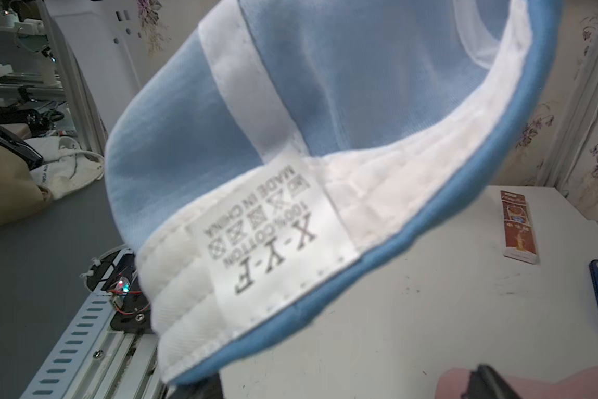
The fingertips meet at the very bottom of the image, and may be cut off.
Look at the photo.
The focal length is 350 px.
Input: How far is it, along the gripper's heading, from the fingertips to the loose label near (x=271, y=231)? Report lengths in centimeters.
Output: around 0.9 cm
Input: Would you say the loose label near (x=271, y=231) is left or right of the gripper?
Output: left
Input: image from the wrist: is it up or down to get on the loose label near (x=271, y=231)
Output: up
